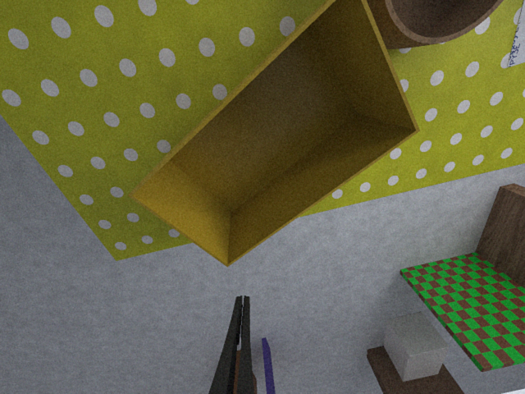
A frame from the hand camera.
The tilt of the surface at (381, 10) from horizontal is 90 deg.
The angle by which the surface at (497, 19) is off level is 0 deg.
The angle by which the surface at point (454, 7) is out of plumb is 3 deg.
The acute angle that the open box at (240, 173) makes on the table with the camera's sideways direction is 40 deg.
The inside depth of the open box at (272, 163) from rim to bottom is 11.2cm.
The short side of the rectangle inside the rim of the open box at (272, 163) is 12.8cm.
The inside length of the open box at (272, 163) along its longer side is 24.0cm.
